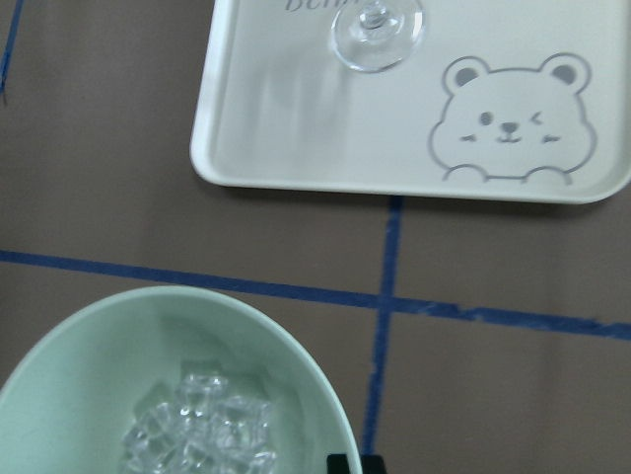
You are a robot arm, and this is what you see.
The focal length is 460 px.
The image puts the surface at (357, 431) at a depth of 30.8cm.
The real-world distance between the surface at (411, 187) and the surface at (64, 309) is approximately 30.5cm.
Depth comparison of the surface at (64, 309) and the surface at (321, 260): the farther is the surface at (64, 309).
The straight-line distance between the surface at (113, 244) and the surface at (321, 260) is 18.3cm.
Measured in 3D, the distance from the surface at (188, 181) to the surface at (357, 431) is 23.0cm.
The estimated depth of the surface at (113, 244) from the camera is 38.5cm.
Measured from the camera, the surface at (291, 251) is 34.1cm away.
